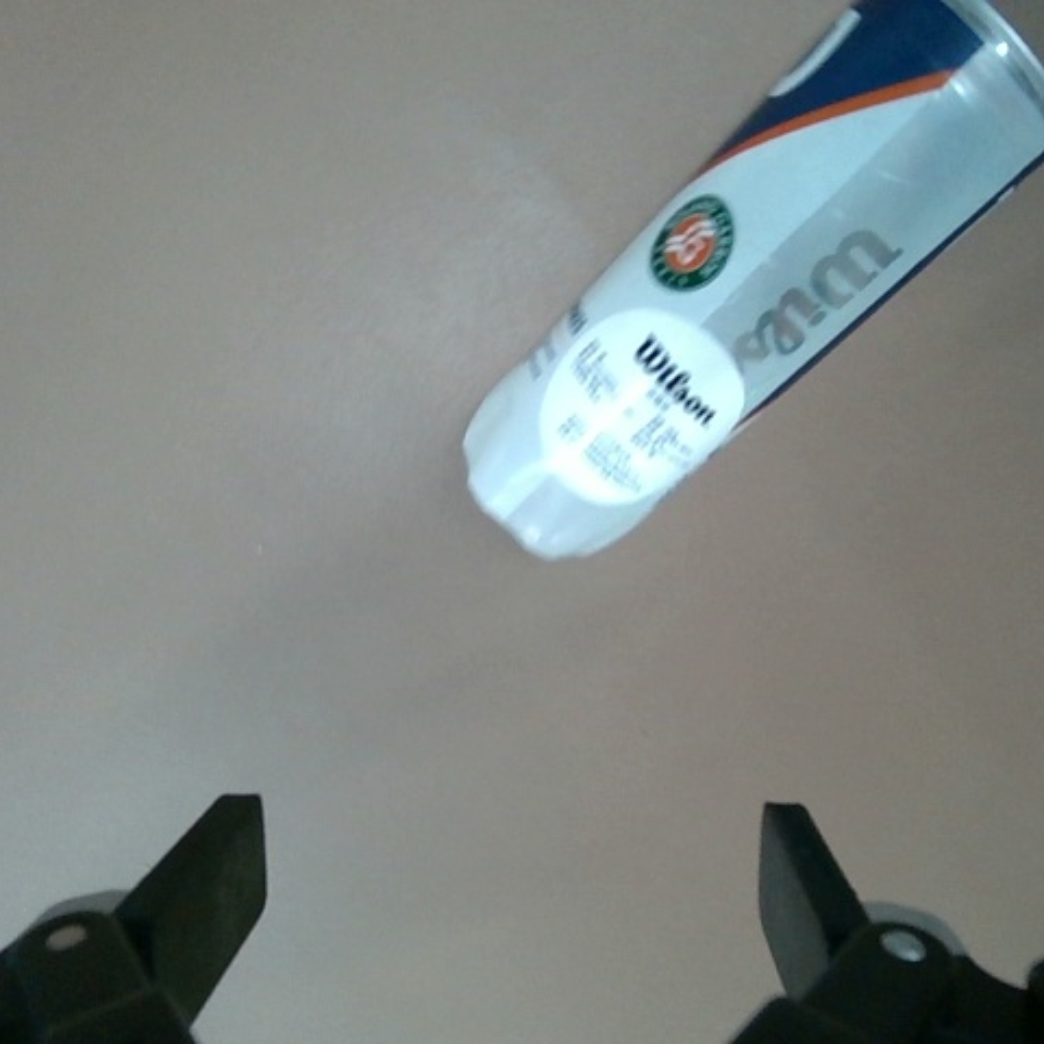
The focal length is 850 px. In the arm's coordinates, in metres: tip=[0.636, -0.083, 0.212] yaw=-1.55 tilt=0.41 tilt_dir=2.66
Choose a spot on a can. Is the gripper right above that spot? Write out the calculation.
Can: at (921, 109)
Going straight down, the gripper lands at: (625, 520)
Gap right in the image ≈ 0.079 m
Gap up in the image ≈ 0.130 m
Image right, in the arm's axes = (cos(yaw), sin(yaw)) = (cos(-1.55), sin(-1.55)) = (0.021, -1.000)
Image up, in the arm's axes = (-sin(yaw), cos(yaw)) = (1.000, 0.021)
Move = gap right × image right + gap up × image up = 0.079 × (0.021, -1.000) + 0.130 × (1.000, 0.021) = (0.132, -0.076) m
Target = tip + move = (0.636, -0.083) + (0.132, -0.076) = (0.768, -0.159) m
Length of the move = √(0.132² + (-0.076)²) = 0.152 m
Lined up (within 0.02 m)? 0.152 ≥ 0.02, so no
